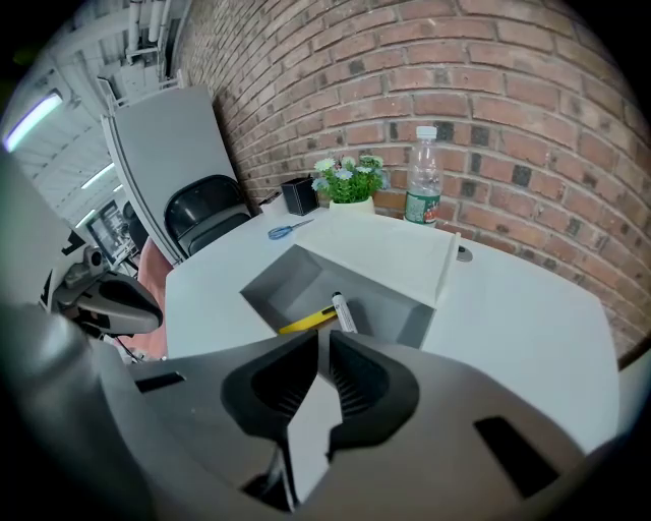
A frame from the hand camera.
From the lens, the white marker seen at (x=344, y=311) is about 7.5 in away.
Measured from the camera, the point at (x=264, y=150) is 23.0 in away.
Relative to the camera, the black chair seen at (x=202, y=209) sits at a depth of 24.7 in.
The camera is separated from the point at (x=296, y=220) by 20.8 in.
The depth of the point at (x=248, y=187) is 34.7 in.
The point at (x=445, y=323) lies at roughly 7.0 in from the camera.
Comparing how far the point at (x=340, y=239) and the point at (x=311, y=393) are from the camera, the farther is the point at (x=340, y=239).
